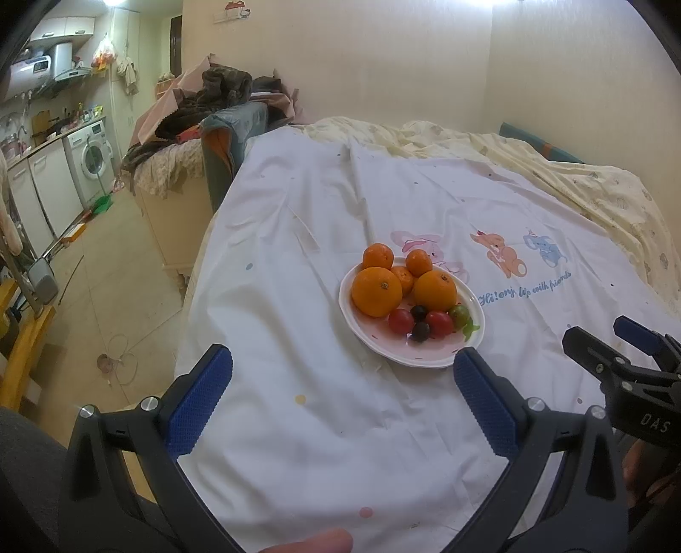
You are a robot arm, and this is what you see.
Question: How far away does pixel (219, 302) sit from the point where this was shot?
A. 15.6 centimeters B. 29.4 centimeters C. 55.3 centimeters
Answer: B

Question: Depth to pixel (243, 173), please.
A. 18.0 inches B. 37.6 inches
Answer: A

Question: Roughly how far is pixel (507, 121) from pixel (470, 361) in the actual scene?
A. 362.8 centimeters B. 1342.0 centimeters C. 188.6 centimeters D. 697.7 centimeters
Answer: C

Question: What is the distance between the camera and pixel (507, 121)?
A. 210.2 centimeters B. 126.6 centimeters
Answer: B

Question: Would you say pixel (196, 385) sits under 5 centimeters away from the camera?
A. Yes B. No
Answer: B

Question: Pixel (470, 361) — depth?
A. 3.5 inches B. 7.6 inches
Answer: A

